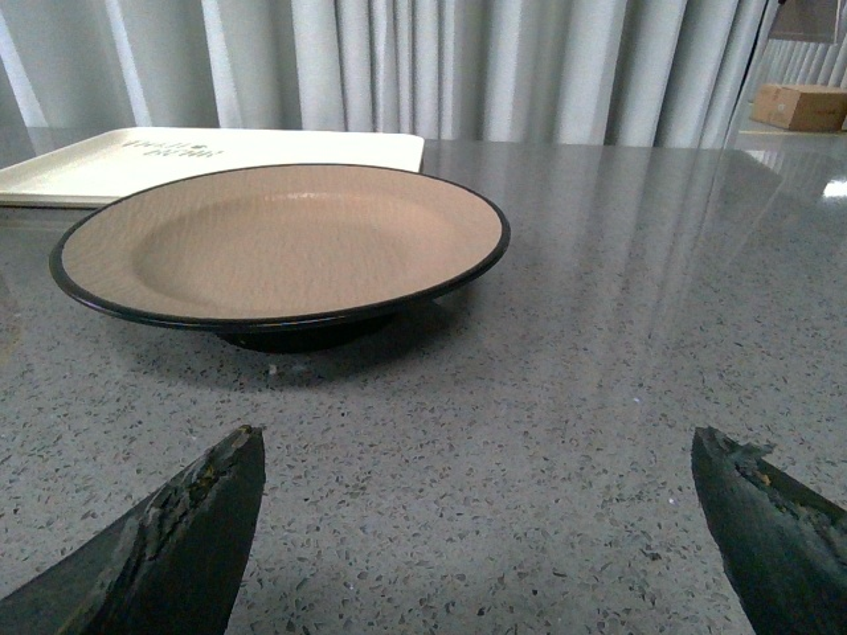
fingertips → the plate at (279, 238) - 0.253 m
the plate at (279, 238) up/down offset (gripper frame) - down by 0.046 m
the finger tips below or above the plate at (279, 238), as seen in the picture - below
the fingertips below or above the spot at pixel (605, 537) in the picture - above
